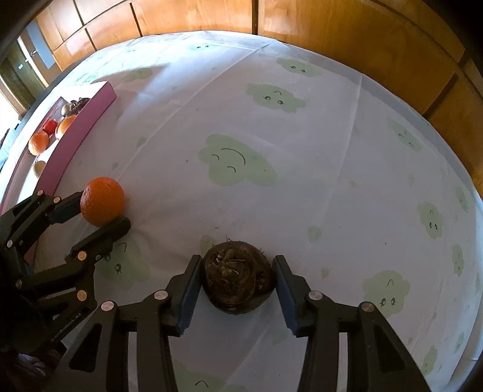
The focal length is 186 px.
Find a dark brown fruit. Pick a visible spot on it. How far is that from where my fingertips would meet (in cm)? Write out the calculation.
Where the fingertips would meet: pixel (239, 261), depth: about 12.9 cm
Dark brown fruit: pixel (238, 281), depth: about 9.6 cm
Ahead = object depth - fingertip depth = 9.6 - 12.9 = -3.3 cm
Right of the fingertips: about 0.0 cm
Down from the fingertips: about 0.3 cm
Total distance = sqrt(ahead^2 + right^2 + down^2) = sqrt((-3.3)^2 + 0.0^2 + 0.3^2) = 3.3 cm
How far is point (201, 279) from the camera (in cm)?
10.5
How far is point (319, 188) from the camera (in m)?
0.139
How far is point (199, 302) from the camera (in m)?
0.113
